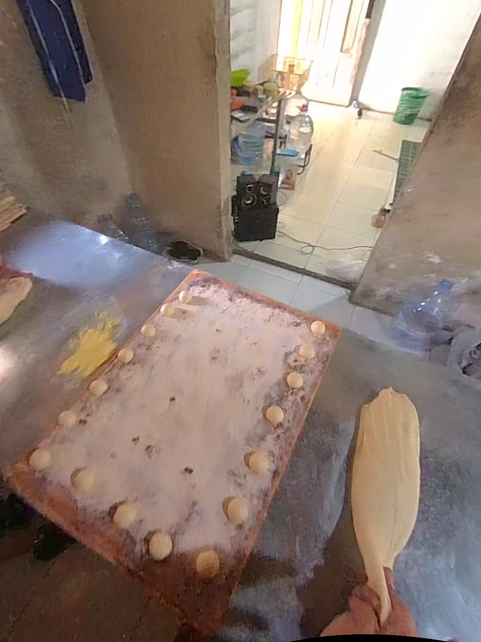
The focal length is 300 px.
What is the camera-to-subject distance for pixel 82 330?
0.755 metres

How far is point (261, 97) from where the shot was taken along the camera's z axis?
6.974ft

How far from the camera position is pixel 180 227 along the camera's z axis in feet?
6.951

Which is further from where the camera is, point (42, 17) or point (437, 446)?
point (42, 17)

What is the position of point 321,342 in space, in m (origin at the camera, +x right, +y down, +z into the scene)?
(0.193, 0.052, 0.726)

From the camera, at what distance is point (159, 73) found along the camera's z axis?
5.160 ft

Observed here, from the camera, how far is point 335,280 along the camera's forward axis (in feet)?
7.067

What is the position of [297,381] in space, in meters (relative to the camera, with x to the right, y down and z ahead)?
(0.124, 0.131, 0.654)

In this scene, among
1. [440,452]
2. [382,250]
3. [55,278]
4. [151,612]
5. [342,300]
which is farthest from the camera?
[342,300]

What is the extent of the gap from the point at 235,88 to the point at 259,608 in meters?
2.585

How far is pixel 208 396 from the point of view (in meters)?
0.632

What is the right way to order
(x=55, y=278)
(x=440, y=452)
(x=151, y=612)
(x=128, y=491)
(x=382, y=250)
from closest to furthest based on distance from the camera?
(x=151, y=612) < (x=128, y=491) < (x=440, y=452) < (x=55, y=278) < (x=382, y=250)

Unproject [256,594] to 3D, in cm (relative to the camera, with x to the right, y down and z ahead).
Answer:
(2.4, 41.1, 45.6)

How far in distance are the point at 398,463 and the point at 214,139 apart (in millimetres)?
1768

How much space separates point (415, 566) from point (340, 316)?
1.797 m

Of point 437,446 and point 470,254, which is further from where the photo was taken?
point 470,254

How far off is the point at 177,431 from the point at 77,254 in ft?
2.175

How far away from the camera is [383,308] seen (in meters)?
1.935

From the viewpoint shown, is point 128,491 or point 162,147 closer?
point 128,491

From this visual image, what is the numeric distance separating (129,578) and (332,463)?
1.263ft

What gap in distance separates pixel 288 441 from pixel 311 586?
0.214 m

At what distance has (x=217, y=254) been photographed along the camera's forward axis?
221.1cm

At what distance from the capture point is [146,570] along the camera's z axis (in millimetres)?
458
